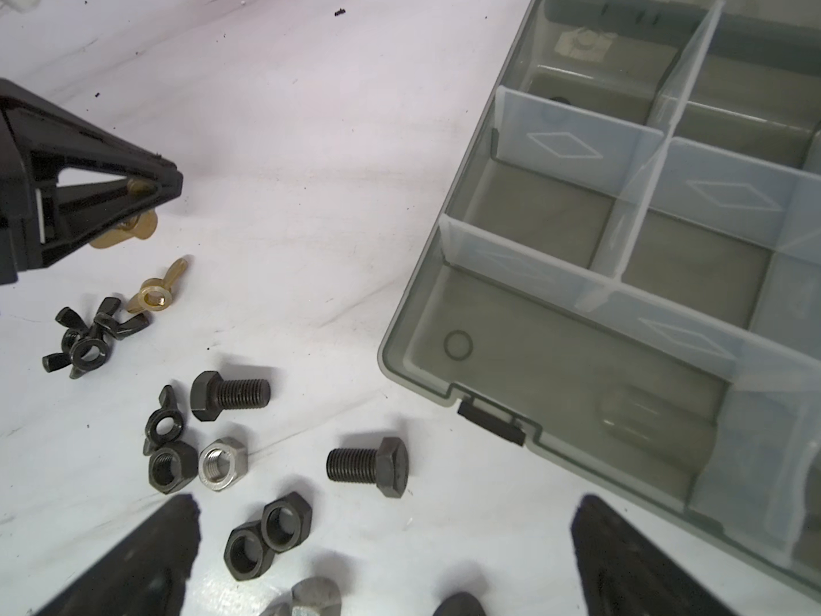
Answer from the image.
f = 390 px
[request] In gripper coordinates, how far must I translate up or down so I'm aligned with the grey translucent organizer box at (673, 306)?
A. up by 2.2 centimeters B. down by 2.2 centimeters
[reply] A. up by 2.2 centimeters
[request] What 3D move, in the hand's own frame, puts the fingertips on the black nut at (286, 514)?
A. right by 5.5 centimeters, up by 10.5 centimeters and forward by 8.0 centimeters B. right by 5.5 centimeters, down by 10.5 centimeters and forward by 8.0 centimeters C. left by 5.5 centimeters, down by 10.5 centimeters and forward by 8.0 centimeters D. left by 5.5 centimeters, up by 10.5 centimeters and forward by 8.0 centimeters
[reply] C. left by 5.5 centimeters, down by 10.5 centimeters and forward by 8.0 centimeters
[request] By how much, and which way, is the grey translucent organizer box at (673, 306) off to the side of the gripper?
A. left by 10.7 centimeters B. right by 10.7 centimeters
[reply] B. right by 10.7 centimeters
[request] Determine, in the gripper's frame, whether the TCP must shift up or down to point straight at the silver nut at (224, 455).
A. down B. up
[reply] A. down
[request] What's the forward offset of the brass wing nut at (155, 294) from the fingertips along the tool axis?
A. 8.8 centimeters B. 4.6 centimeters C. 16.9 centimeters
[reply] C. 16.9 centimeters
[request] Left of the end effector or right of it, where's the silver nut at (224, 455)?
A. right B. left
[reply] B. left
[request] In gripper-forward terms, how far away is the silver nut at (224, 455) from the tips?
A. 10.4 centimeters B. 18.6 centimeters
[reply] A. 10.4 centimeters
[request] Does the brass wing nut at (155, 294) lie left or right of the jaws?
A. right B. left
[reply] B. left
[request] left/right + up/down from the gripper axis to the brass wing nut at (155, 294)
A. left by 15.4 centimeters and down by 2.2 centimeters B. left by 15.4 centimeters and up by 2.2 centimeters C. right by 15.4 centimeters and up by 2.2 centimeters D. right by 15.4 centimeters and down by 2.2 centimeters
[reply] A. left by 15.4 centimeters and down by 2.2 centimeters
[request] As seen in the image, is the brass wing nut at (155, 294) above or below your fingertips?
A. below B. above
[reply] B. above
